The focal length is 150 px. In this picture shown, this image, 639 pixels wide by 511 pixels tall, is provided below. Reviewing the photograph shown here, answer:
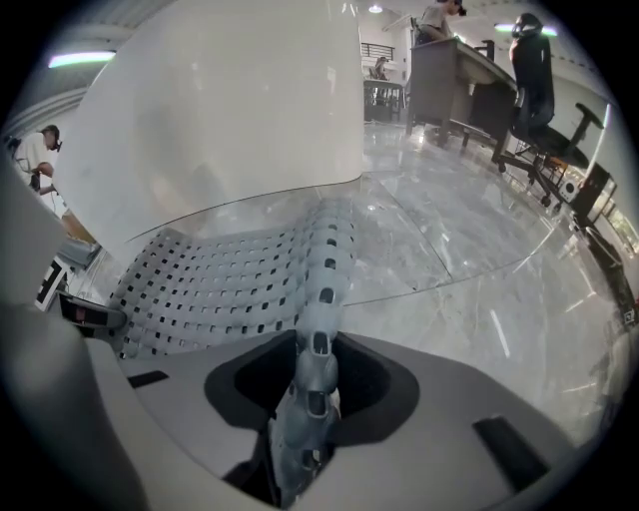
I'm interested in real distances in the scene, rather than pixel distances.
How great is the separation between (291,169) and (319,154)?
0.08 m

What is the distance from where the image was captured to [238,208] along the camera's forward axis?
37.0 cm

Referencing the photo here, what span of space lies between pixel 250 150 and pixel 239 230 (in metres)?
0.20

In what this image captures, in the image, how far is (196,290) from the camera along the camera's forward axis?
0.531 feet

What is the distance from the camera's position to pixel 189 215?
0.40 metres

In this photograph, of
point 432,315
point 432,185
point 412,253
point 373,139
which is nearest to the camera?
point 432,315

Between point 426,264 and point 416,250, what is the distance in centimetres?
3.1

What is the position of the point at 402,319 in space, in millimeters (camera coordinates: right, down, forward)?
(106, 74, 161)

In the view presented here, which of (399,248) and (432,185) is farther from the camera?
(432,185)

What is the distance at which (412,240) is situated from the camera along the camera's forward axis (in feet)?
0.78

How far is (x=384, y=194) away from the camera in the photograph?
13.28 inches

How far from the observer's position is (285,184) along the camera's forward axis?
378 millimetres

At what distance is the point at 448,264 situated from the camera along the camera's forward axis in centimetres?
19.7

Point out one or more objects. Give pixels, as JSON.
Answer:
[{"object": "mat", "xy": [221, 280]}, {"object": "white curved wall", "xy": [221, 111]}]

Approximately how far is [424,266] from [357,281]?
0.362ft

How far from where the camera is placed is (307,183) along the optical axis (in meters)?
0.38

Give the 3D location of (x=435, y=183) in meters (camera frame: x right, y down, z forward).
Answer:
(0.375, -0.235, 0.369)

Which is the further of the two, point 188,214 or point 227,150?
point 188,214
